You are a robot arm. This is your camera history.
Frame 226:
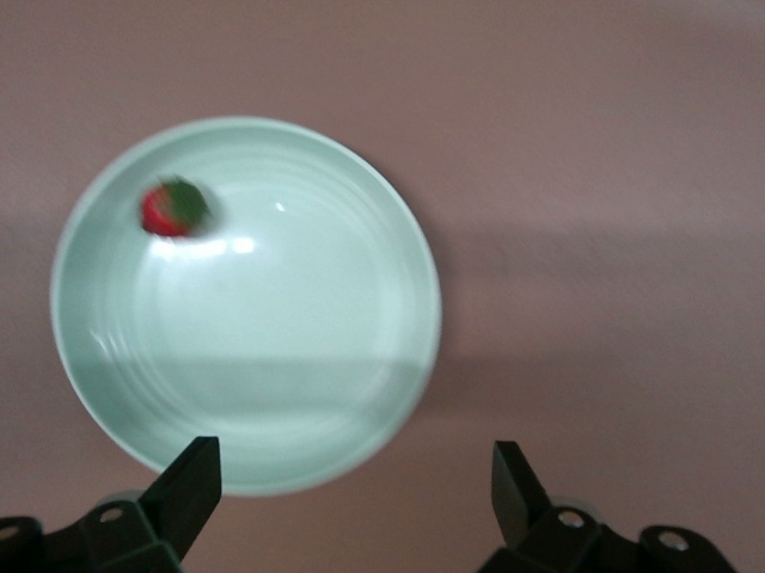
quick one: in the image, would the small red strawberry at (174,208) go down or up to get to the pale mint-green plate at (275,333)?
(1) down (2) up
1
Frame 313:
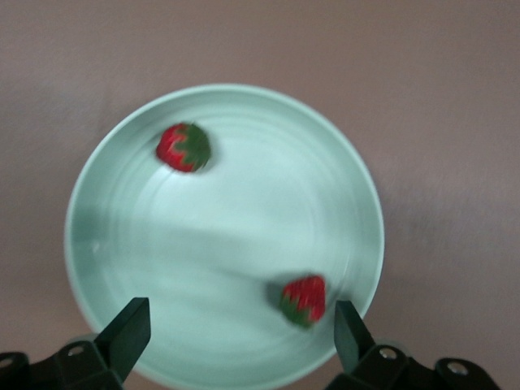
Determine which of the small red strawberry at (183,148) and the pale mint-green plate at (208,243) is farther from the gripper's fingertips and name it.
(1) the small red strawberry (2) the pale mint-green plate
1
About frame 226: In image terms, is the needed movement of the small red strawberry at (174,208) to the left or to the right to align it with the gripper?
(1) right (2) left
1
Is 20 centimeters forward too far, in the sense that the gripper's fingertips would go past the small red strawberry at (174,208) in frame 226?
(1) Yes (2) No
1
